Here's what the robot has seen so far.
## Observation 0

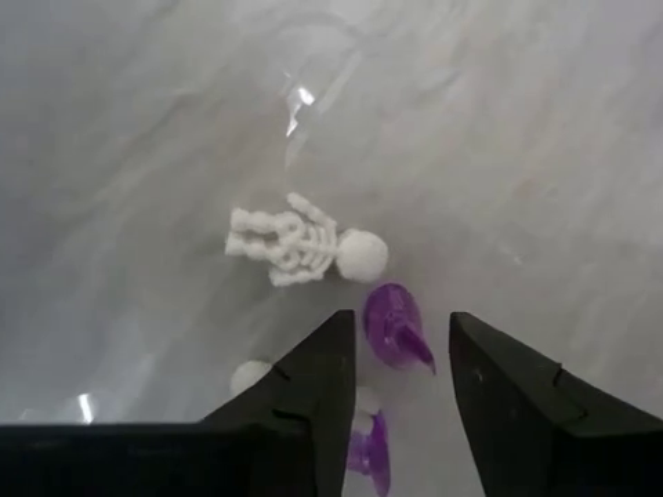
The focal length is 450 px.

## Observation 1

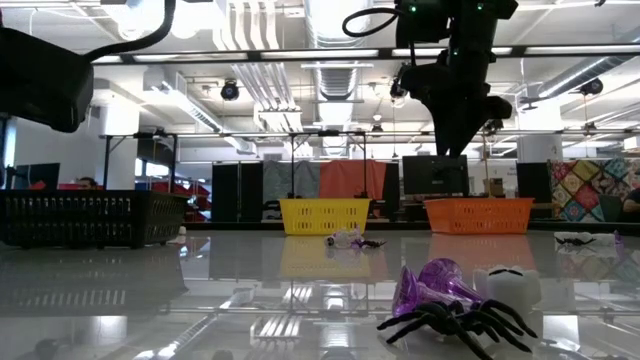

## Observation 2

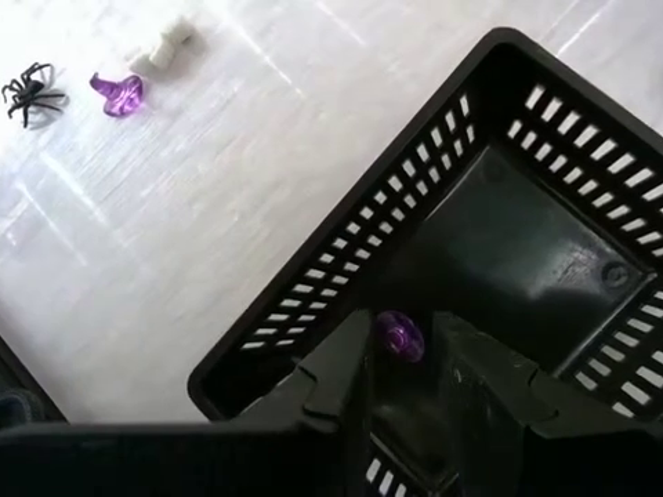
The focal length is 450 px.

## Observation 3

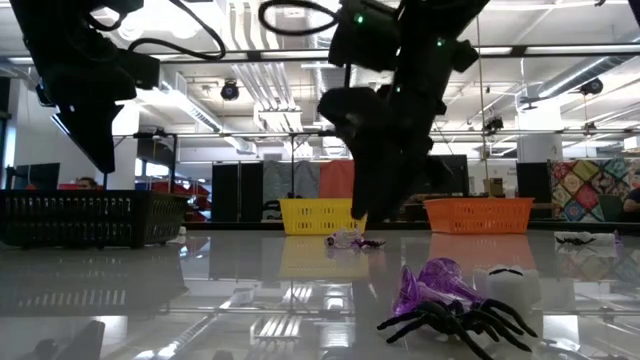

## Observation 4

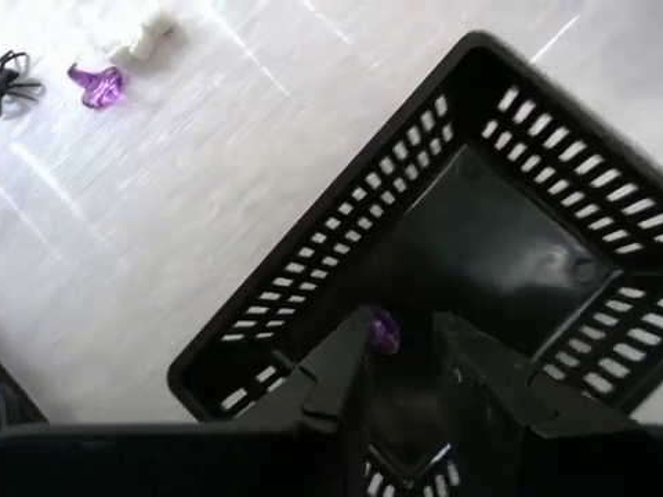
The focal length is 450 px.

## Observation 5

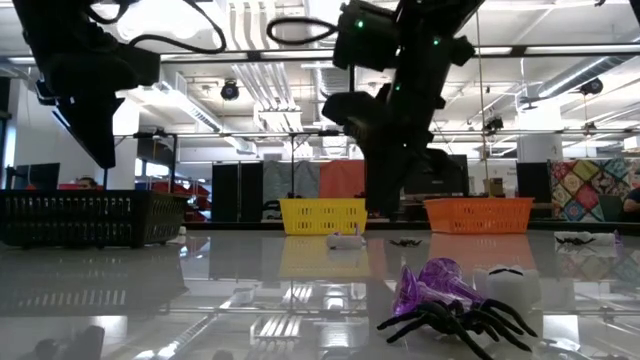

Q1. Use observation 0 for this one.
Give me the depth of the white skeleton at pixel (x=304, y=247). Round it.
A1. I'd estimate 0.10 m.

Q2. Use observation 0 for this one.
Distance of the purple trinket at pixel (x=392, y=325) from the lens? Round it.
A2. Its depth is about 0.11 m.

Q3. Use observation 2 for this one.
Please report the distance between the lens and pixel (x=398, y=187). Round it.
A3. Depth: 0.16 m.

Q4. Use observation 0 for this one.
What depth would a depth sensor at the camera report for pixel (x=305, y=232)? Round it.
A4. 0.10 m, roughly.

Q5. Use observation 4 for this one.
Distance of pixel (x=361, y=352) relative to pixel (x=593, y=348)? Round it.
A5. The distance is about 0.11 m.

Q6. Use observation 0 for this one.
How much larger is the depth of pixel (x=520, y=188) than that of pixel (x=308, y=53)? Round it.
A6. I'd say 0.02 m.

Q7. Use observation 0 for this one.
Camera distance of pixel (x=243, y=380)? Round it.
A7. Somewhere near 0.11 m.

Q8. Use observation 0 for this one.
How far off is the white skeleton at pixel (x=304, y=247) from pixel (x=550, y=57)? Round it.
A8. I'd say 0.08 m.

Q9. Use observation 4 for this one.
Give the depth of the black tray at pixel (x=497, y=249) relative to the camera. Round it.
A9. Somewhere near 0.18 m.

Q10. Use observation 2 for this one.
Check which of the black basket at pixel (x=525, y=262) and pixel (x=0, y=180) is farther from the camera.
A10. Pixel (x=0, y=180).

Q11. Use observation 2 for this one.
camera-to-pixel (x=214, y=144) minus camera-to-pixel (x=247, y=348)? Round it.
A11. Roughly 0.06 m.

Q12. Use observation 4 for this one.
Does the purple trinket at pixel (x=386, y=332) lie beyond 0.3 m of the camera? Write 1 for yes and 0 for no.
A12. 0

